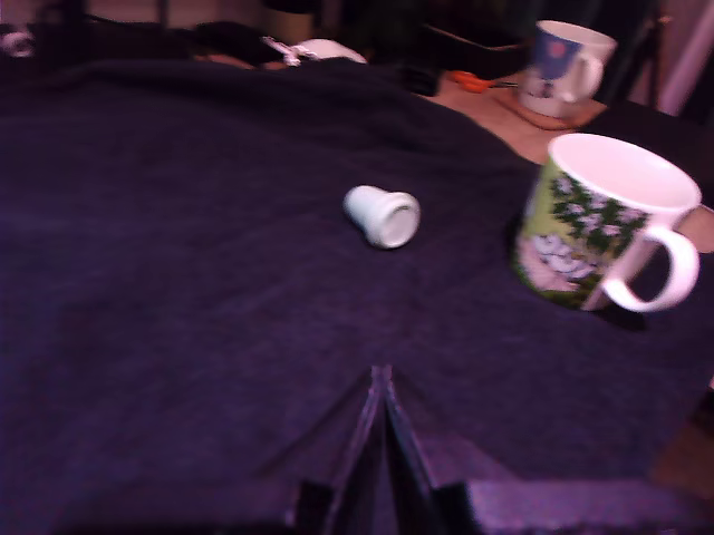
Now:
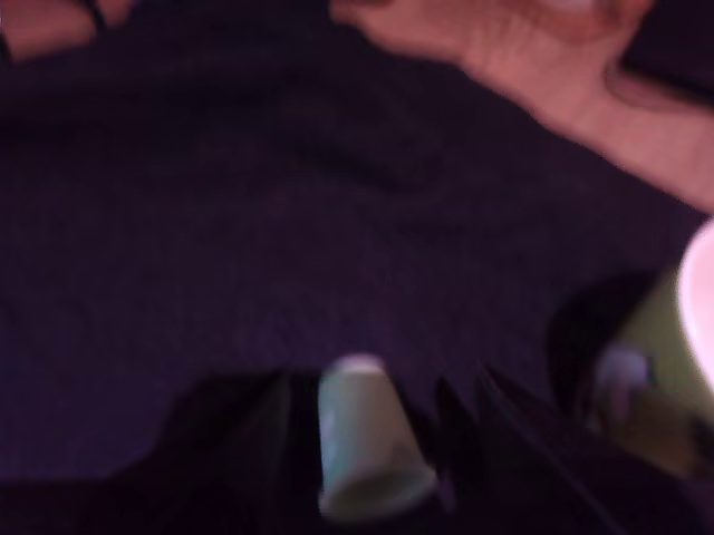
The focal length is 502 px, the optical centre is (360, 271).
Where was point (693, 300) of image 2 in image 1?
[558, 149]
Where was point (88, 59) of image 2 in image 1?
[285, 72]
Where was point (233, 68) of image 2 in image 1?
[356, 90]
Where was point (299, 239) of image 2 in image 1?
[380, 168]
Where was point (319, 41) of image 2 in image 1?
[400, 90]
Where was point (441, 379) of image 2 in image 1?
[449, 227]
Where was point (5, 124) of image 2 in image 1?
[237, 93]
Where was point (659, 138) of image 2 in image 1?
hidden
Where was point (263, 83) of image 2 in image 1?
[370, 100]
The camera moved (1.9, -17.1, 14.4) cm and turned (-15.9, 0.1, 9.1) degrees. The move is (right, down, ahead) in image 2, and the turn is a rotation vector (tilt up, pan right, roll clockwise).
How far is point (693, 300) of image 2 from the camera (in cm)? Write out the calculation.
Same point in image 1: (558, 149)
Lens distortion: small
Without the rotation = (558, 149) rotated by (15.9, -0.1, -9.1) degrees = (546, -49)
Disparity in y = -49 - 300 = -349 px
Pixels from centre = -49 - 271 = -320 px
Depth = (focal length * move down - pixels from centre * move ahead) / disparity = (502 * (-17.1) - (-320) * 14.4) / (-349) = (-8584.2 - (-4608)) / (-349) = -3976.2 / (-349) = 11.4 cm
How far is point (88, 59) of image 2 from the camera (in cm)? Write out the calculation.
Same point in image 1: (285, 72)
Lens distortion: small
Without the rotation = (285, 72) rotated by (15.9, -0.1, -9.1) degrees = (224, -96)
Disparity in y = -96 - 59 = -155 px
Pixels from centre = -96 - 271 = -367 px
Depth = (focal length * move down - pixels from centre * move ahead) / disparity = (502 * (-17.1) - (-367) * 14.4) / (-155) = (-8584.2 - (-5284.8)) / (-155) = -3299.4 / (-155) = 21.3 cm
